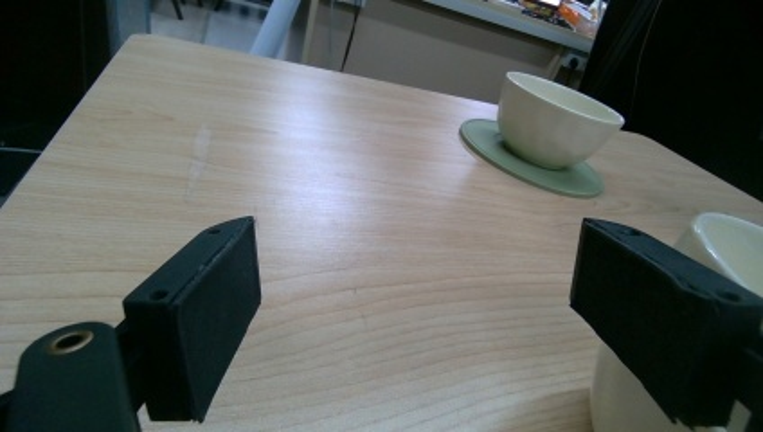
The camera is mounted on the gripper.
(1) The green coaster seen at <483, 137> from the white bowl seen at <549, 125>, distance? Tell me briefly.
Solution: Roughly 80mm.
